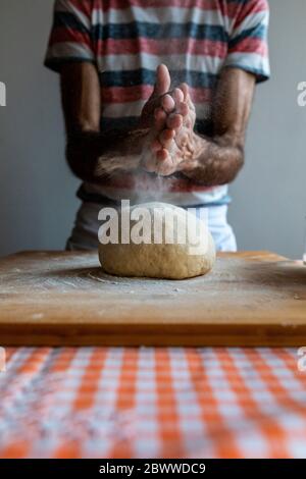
Can you estimate how long the ball of dough is?
(A) 0.3 m
(B) 0.2 m
(C) 0.1 m
(B) 0.2 m
